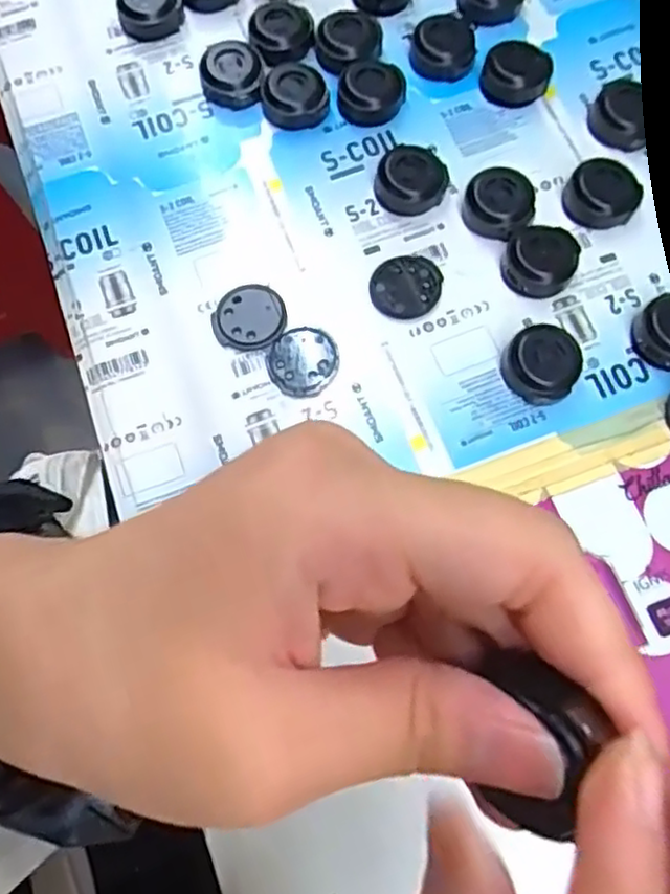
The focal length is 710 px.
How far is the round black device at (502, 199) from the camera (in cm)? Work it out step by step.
Edges: (461, 205), (535, 205)
Physical size ≈ 3.1 cm
Apparent size = 535 - 461 = 74 px
Distance = focal length * physical size / apparent size = 710 * 3.1 / 74 = 29.7 cm
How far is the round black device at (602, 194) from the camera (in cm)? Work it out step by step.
Edges: (561, 194), (643, 194)
Physical size ≈ 3.5 cm
Apparent size = 643 - 561 = 82 px
Distance = focal length * physical size / apparent size = 710 * 3.5 / 82 = 30.3 cm
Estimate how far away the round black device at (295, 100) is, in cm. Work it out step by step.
Edges: (261, 96), (329, 96)
Physical size ≈ 3.1 cm
Apparent size = 329 - 261 = 68 px
Distance = focal length * physical size / apparent size = 710 * 3.1 / 68 = 32.4 cm
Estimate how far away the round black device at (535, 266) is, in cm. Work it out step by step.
Edges: (500, 262), (579, 262)
Physical size ≈ 3.3 cm
Apparent size = 579 - 500 = 79 px
Distance = focal length * physical size / apparent size = 710 * 3.3 / 79 = 29.7 cm
